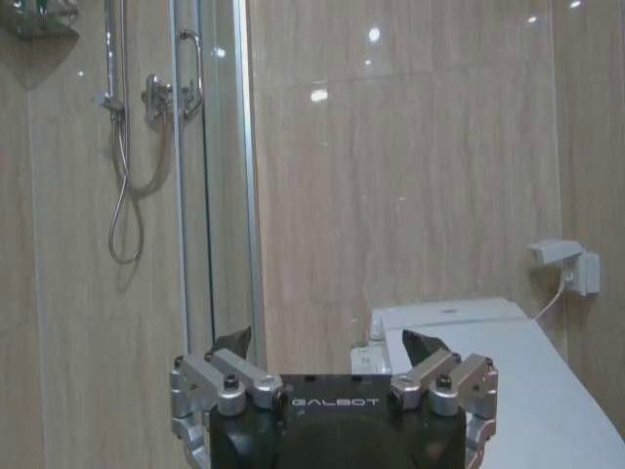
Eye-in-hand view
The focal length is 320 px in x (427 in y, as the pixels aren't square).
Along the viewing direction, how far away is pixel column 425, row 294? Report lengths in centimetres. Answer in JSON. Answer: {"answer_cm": 105.4}
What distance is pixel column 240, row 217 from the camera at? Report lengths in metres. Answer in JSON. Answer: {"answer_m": 1.019}
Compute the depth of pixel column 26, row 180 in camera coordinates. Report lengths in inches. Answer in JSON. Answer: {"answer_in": 46.5}
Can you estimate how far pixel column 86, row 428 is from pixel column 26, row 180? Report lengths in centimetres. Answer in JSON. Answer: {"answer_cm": 71.9}
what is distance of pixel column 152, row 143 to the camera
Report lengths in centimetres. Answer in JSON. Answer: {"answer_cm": 117.2}
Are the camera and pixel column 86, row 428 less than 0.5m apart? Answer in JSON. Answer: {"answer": false}
